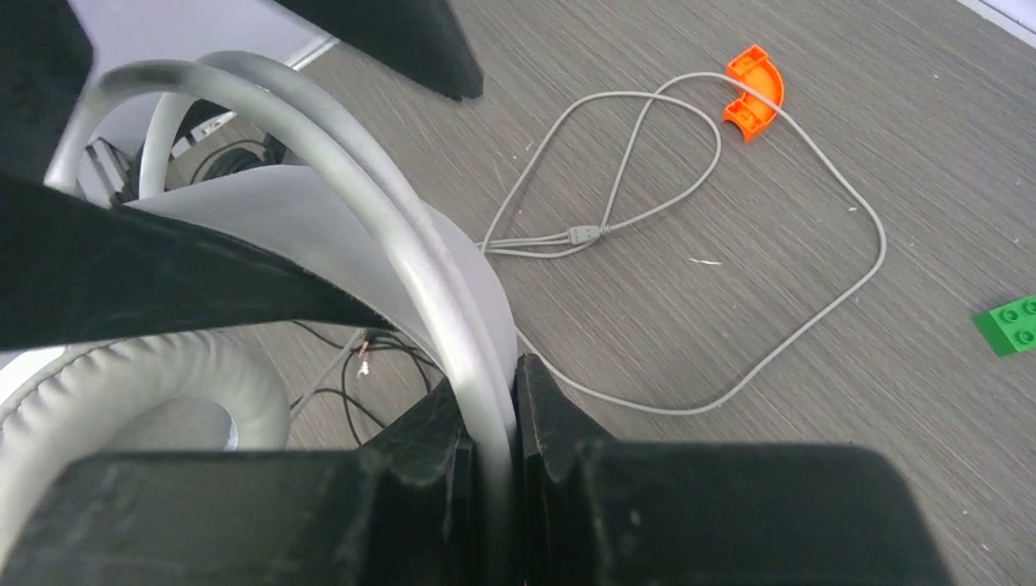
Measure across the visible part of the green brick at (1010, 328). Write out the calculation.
True size ≈ 3.2 cm
Edge pixels: (1003, 306), (1019, 352)
Size in the image = √((1019 - 1003)² + (352 - 306)²) = 49 px
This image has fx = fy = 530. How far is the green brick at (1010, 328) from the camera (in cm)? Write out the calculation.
Depth = focal length · true size / size in the image = 530 · 3.2 / 49 = 34.6 cm
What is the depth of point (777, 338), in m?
0.40
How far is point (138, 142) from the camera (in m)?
0.59
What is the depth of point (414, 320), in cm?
9.7
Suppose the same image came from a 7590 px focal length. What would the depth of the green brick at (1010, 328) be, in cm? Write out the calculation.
Depth = focal length · true size / size in the image = 7590 · 3.2 / 49 = 495.7 cm
